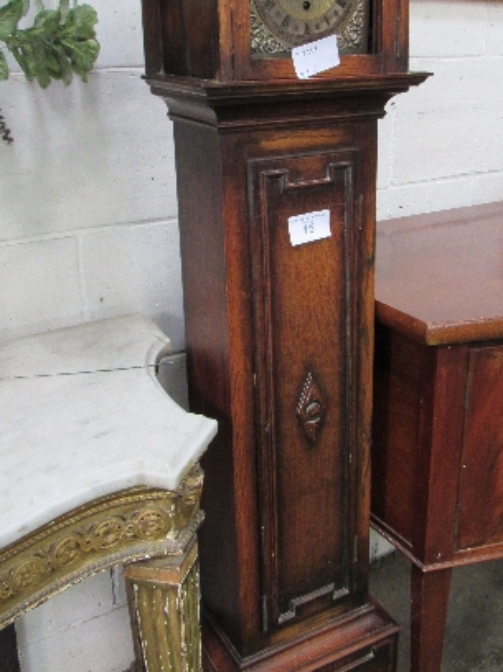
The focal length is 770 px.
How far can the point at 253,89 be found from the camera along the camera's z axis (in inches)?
33.7

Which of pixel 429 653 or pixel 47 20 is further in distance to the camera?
pixel 429 653

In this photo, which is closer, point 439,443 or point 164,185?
point 439,443

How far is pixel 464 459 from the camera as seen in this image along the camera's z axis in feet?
3.64

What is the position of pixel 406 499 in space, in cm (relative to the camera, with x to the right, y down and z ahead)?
(24, 25, 119)

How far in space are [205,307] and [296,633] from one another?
0.53 m

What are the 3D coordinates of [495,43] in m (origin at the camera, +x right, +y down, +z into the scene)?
(0.52, -0.62, 1.58)

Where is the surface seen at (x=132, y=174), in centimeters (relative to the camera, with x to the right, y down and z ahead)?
(-20, -27, 129)

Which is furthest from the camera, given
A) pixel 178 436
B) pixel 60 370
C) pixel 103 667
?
pixel 103 667

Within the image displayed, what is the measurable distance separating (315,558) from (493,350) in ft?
1.35

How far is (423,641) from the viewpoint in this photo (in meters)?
1.26

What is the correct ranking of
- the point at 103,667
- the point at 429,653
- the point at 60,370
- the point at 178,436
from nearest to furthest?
the point at 178,436, the point at 60,370, the point at 429,653, the point at 103,667

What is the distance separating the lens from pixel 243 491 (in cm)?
107

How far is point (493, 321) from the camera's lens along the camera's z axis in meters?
1.03

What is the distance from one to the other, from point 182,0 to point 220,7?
0.36 feet

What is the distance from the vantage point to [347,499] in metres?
1.17

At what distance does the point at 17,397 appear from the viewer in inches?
39.9

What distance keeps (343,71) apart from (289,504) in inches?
23.6

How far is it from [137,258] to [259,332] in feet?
1.37

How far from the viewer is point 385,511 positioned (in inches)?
49.6

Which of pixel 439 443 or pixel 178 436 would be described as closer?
pixel 178 436

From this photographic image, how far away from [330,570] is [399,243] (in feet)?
1.94

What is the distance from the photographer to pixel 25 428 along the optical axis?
0.93 meters
